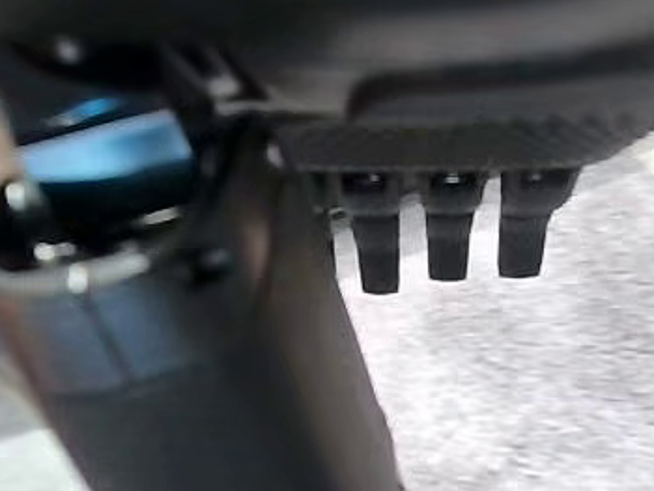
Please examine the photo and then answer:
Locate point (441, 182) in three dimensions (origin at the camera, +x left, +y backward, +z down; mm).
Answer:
(-25, -125, -14)

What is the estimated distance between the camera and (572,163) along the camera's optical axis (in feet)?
0.231

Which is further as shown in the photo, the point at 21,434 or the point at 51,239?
the point at 21,434

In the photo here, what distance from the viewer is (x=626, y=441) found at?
0.426 m

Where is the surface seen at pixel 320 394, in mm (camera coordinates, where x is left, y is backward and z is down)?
(1, -69, 19)

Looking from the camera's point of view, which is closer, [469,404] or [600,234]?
[469,404]

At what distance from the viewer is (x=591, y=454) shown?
16.77 inches

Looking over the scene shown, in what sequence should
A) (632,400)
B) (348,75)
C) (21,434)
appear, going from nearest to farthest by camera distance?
(348,75), (21,434), (632,400)

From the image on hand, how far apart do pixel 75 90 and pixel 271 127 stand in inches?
0.73

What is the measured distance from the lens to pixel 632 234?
1.866 feet

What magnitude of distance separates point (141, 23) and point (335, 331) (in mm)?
39

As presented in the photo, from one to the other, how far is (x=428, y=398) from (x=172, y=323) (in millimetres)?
469

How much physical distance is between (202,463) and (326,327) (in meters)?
0.022

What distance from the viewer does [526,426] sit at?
17.92 inches

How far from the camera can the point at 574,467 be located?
0.422 metres

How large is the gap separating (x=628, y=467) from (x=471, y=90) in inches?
18.29

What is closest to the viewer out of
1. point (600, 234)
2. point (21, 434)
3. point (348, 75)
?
point (348, 75)

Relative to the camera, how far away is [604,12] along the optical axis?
0.164ft

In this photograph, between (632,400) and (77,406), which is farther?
(632,400)

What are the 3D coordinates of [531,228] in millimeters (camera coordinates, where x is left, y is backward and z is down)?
(-45, -122, -4)

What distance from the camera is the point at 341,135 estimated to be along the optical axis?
0.066 metres

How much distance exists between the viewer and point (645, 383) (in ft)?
1.493

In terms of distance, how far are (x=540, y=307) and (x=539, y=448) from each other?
14.8 cm
